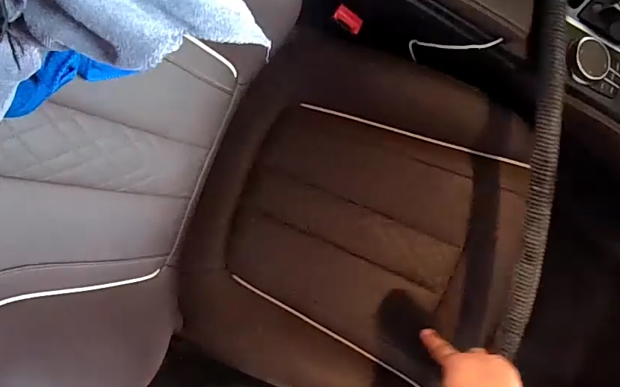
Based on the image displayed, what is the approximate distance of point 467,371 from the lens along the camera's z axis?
1.441ft

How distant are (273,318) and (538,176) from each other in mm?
418

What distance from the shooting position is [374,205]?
2.092ft

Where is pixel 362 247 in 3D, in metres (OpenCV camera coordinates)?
(0.074, 0.076, 0.639)

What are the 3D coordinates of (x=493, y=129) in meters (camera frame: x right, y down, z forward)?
(0.252, -0.091, 0.594)

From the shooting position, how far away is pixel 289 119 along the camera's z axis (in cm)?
65.4

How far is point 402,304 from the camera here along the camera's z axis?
63.8 cm

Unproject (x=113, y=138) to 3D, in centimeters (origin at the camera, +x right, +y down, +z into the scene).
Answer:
(-20.0, -5.8, 43.8)

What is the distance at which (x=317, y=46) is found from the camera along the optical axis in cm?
63.5

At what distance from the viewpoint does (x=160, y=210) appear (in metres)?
0.543

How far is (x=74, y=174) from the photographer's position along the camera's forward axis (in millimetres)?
411

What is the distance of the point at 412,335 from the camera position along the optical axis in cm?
63.5

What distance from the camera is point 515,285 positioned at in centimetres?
50.6
